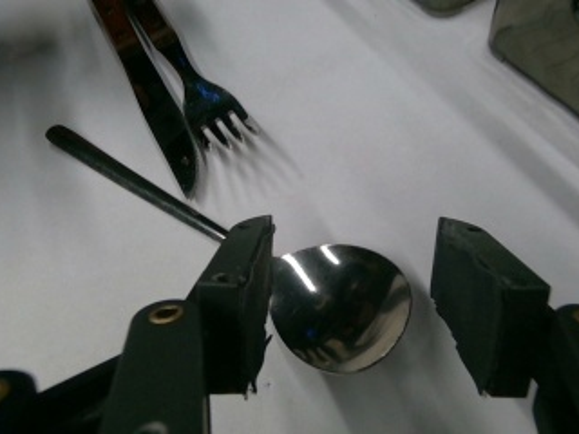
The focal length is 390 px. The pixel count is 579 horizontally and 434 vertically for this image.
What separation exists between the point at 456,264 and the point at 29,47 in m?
0.269

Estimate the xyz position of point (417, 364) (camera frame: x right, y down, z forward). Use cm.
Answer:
(3.6, 4.1, 10.7)

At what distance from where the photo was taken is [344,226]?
5.26 inches

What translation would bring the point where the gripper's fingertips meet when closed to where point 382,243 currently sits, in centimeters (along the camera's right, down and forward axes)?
(1.4, 0.2, 1.6)

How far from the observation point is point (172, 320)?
6.6cm

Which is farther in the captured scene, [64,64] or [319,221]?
[64,64]

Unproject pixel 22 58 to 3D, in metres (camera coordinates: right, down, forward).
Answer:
(-0.153, -0.091, 0.235)

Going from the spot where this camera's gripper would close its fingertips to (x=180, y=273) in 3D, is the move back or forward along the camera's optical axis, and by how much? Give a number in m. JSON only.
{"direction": "forward", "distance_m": 0.028}

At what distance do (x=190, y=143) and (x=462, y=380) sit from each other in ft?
0.422

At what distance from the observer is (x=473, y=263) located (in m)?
0.073

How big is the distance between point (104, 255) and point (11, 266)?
0.040m

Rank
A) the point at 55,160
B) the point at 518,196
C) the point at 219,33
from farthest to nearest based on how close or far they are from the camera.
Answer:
the point at 219,33 → the point at 55,160 → the point at 518,196

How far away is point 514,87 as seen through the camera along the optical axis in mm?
145

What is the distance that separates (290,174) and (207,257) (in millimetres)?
43

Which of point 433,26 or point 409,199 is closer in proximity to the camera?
point 409,199

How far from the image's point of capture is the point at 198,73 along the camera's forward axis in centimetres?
19.2

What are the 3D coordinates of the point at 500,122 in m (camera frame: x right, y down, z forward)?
(0.077, -0.035, 0.139)

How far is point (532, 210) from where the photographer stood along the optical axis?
0.120 meters

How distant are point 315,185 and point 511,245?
6.8cm

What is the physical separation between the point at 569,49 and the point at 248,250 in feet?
0.400

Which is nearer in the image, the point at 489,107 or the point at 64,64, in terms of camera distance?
the point at 489,107

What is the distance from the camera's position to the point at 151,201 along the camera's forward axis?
159 millimetres

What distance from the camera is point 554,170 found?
12.5 centimetres

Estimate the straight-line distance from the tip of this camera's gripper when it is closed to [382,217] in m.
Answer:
0.026

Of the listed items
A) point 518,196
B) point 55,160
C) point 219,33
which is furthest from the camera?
point 219,33

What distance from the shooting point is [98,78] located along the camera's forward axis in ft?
0.686

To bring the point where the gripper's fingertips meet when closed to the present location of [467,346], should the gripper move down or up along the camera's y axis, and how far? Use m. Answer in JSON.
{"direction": "down", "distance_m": 0.019}
